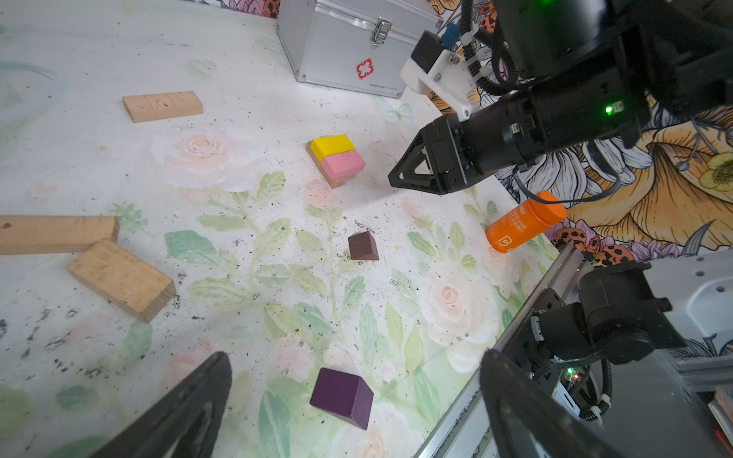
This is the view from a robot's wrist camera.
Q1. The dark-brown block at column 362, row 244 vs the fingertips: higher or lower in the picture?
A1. Higher.

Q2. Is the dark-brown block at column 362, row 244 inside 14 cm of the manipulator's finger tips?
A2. Nope.

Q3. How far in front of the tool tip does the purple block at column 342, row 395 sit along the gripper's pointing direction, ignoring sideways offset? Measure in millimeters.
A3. 72

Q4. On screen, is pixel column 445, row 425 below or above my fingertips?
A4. Below.

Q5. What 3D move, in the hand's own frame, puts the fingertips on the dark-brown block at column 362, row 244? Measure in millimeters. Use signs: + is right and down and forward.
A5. (10, 82, 215)

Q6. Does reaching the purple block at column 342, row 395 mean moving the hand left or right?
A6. left

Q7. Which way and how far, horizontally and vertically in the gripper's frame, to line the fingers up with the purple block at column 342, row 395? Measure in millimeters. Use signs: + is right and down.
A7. (-11, 135)

